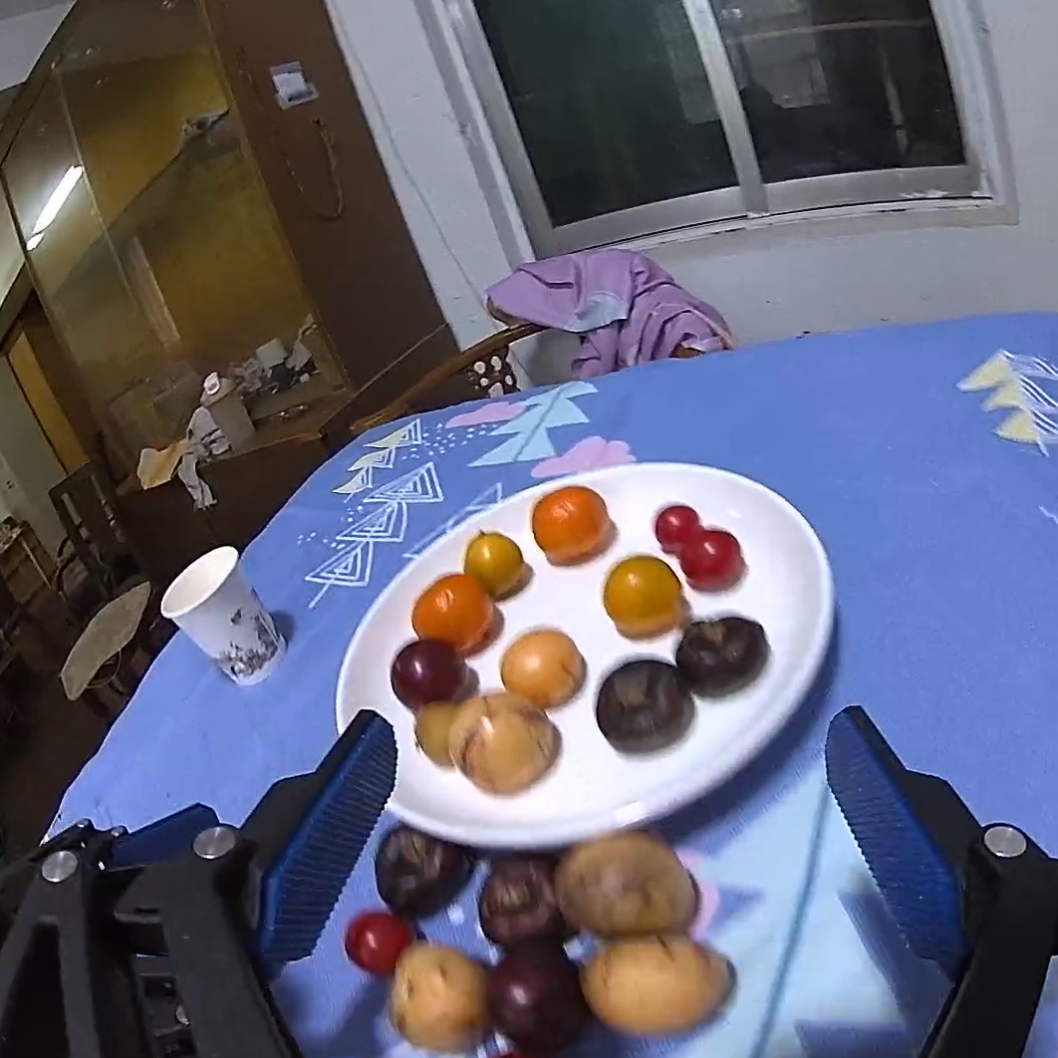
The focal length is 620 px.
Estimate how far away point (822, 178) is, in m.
1.144
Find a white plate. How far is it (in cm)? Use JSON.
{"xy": [596, 791], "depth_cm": 24.4}
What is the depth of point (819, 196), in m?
1.171
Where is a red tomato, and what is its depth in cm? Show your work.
Position in the image: (711, 561)
Opposite edges: (705, 529), (718, 590)
Apparent size = √((718 - 705)² + (590 - 529)²) = 62 px
Actual size ≈ 3.2 cm
Distance from the camera = focal length · actual size / apparent size = 620 · 3.2 / 62 = 32.0 cm
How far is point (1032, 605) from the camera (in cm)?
25.4
